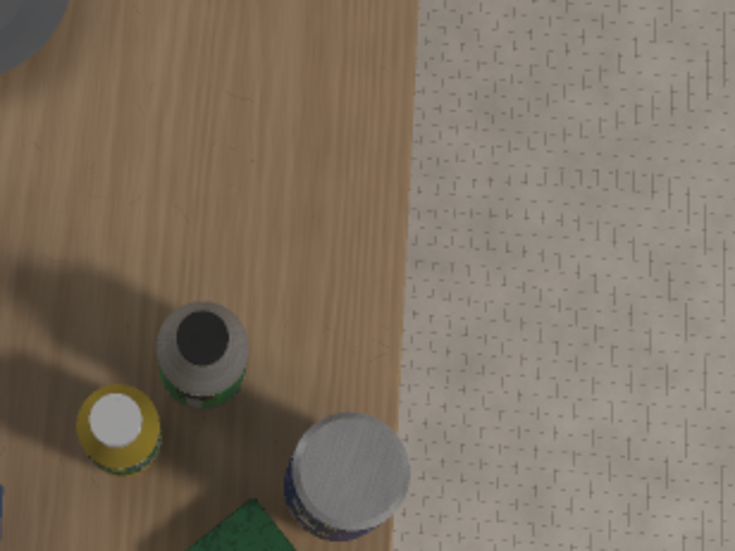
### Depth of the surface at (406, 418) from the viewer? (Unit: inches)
77.6

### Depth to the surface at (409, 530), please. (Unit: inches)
76.7

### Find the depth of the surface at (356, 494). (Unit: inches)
40.5

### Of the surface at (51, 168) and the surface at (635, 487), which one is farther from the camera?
surface at (635, 487)

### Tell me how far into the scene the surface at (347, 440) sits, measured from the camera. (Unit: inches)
40.7

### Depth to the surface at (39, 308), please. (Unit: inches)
45.5

